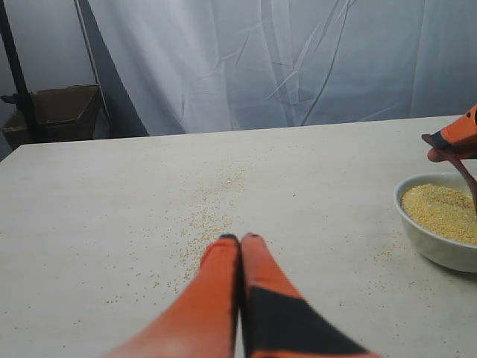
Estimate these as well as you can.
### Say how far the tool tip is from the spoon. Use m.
0.34

